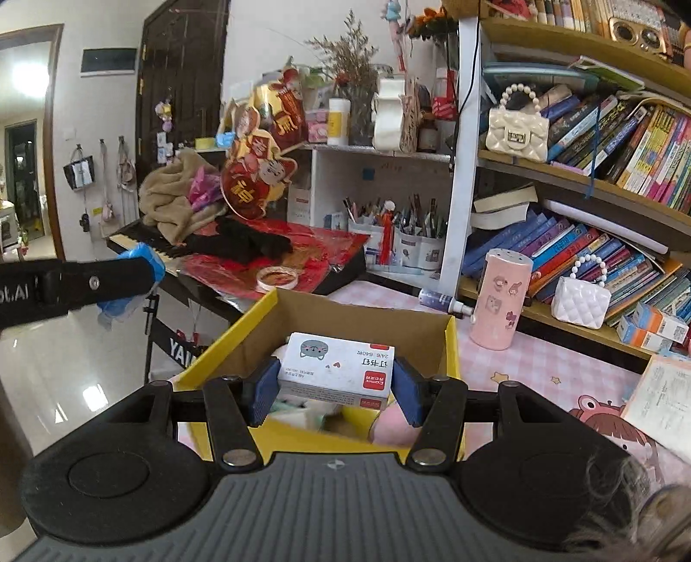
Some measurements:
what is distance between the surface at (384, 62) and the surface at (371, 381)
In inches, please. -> around 36.6 in
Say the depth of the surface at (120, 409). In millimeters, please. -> around 67 mm
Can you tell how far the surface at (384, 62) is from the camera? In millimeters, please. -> around 750 mm
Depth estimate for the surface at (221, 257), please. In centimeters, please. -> around 71.3 cm
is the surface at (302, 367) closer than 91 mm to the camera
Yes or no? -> no
